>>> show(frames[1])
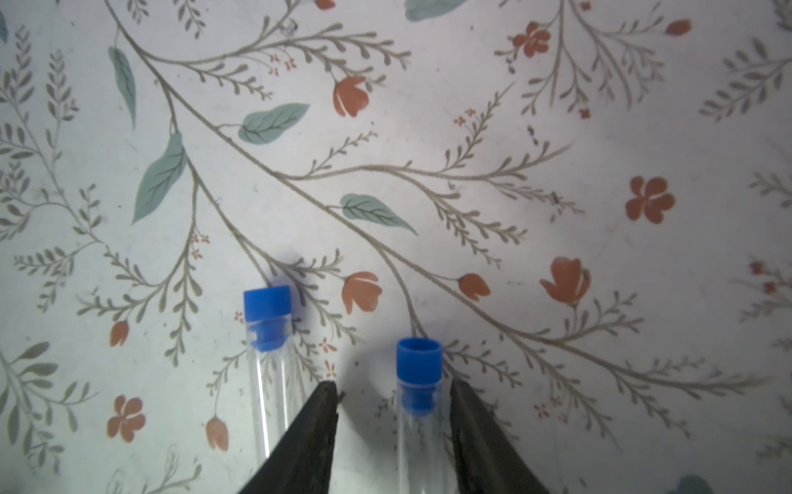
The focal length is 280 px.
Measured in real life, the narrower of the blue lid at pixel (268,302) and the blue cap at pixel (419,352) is the blue lid.
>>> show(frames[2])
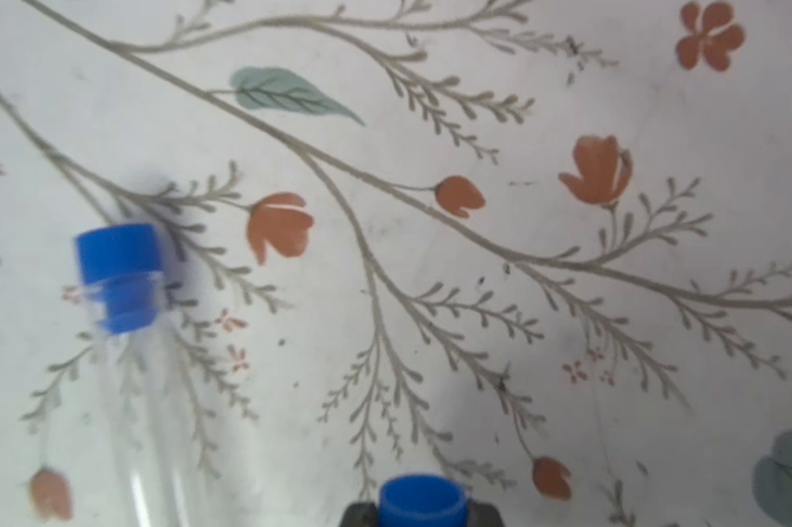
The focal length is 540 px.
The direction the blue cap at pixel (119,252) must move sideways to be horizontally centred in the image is right.
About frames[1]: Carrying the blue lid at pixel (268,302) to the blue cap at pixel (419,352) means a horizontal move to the right in the frame.
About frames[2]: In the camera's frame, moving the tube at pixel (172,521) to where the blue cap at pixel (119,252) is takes 0.8cm left, 5.6cm up and 0.7cm back.
